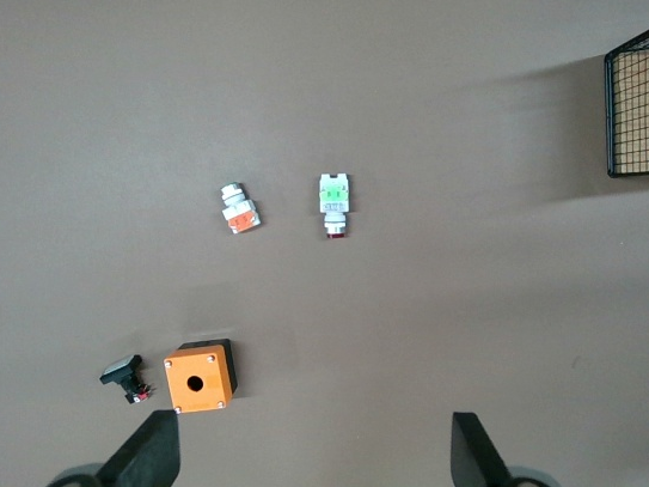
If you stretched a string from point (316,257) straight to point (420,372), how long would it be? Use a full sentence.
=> A straight line from point (316,257) to point (420,372) would be 221 millimeters long.
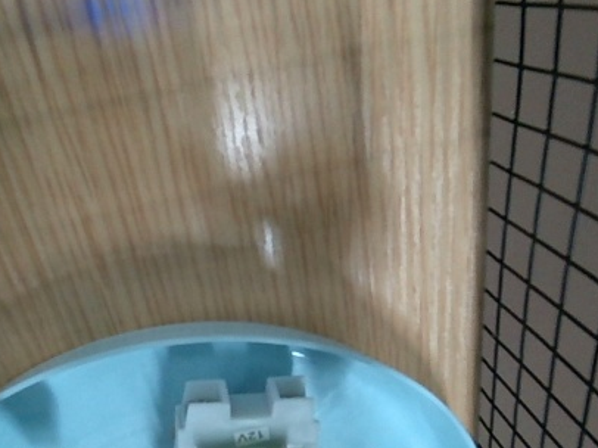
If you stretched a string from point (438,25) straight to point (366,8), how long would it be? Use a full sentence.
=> A straight line from point (438,25) to point (366,8) would be 18 millimeters long.
